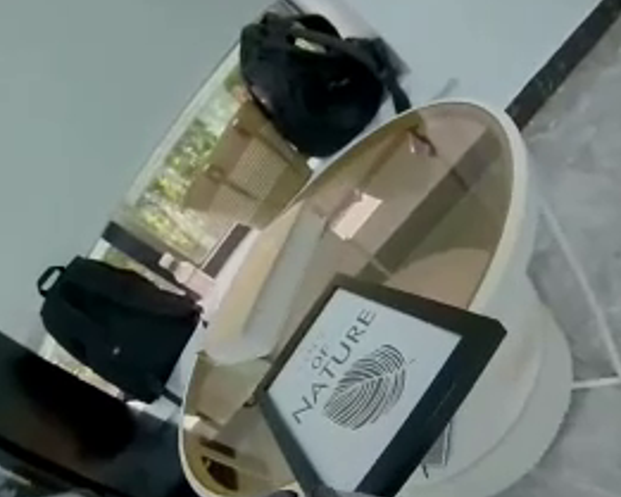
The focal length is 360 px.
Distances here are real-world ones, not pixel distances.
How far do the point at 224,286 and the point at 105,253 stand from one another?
46.7 centimetres

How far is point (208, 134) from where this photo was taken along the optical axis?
3.754 feet

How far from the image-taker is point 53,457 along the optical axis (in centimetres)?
69.6

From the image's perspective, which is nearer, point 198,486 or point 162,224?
point 198,486

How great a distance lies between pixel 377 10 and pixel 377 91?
0.771ft

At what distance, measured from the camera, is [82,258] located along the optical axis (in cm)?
106.5

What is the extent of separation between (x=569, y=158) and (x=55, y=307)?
5.163ft

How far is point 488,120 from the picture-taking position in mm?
363

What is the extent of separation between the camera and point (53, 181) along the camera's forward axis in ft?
3.388

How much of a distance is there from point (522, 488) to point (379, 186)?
539 mm

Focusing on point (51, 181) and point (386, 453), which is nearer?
point (386, 453)

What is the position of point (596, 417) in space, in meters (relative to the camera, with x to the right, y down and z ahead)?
(0.465, 0.253, 0.448)

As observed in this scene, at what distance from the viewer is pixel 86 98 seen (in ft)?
3.287

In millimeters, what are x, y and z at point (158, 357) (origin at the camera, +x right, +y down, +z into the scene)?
(-468, 325, 1008)

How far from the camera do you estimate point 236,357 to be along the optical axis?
0.440m

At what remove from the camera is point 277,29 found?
2.651 ft

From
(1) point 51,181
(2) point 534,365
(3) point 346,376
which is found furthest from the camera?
(1) point 51,181

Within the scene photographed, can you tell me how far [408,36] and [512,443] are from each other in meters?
1.017

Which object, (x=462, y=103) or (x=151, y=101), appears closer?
(x=462, y=103)

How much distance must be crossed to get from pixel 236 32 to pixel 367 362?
114.5cm

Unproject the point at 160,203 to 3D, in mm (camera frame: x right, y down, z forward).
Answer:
(-511, -165, 1190)

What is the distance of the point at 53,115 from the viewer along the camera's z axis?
986 mm

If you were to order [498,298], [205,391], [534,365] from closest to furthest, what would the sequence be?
1. [498,298]
2. [534,365]
3. [205,391]
